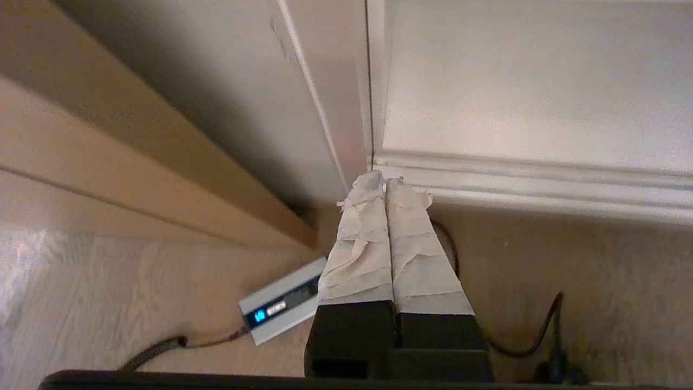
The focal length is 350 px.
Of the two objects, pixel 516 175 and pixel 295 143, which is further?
pixel 516 175

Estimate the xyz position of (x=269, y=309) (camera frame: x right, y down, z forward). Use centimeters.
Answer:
(-16.7, 23.9, 76.1)

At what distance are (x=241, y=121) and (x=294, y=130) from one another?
0.067 m

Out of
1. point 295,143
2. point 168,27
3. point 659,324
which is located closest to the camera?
point 168,27

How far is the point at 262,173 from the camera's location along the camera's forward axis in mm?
631

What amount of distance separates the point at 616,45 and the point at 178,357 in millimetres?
1259

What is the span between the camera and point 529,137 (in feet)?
2.595

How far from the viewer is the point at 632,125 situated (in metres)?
0.780

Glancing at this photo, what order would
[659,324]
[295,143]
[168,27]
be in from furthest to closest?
[659,324], [295,143], [168,27]

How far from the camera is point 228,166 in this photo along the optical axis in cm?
39.2

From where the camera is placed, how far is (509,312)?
0.769 metres

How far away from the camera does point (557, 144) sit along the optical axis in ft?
2.567

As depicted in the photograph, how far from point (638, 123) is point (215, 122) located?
88.3 cm

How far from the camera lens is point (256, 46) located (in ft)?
1.000

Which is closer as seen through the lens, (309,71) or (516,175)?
(309,71)

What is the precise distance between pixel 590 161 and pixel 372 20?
0.633 metres

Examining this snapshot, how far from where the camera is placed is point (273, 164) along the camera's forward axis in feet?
1.960

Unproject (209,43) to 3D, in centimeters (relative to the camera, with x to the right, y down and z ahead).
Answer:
(-11.9, -13.4, 30.5)

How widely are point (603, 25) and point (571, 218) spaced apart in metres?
0.478

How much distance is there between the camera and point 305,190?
0.747m

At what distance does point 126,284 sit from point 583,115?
1152mm

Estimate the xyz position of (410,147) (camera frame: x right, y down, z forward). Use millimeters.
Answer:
(146, -116, 805)
